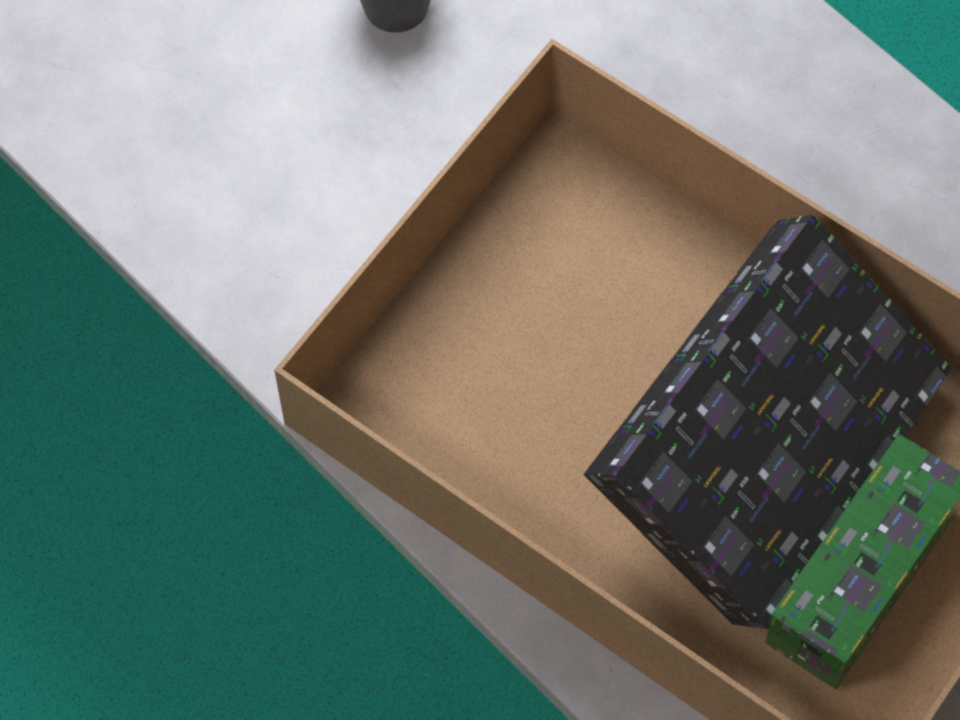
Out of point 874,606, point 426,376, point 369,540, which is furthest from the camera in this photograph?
point 369,540

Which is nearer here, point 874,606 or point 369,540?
point 874,606

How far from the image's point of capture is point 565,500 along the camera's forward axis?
2.008m

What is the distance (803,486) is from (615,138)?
1.282ft

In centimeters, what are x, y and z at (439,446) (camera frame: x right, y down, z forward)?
(-3.6, 7.6, 202.8)

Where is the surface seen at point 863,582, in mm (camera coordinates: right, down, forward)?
(316, 183, 1902)

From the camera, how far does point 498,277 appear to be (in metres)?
2.094

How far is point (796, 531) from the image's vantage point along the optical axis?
1.932 meters

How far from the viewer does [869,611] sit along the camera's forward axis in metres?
1.891

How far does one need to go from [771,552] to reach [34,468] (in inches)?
44.16

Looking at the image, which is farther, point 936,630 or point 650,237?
point 650,237

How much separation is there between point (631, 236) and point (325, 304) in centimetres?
28.6

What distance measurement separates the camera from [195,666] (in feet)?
8.659

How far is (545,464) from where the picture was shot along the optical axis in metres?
2.022

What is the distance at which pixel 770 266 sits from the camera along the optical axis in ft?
6.350

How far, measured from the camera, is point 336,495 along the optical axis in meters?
2.724

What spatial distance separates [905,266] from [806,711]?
387 mm
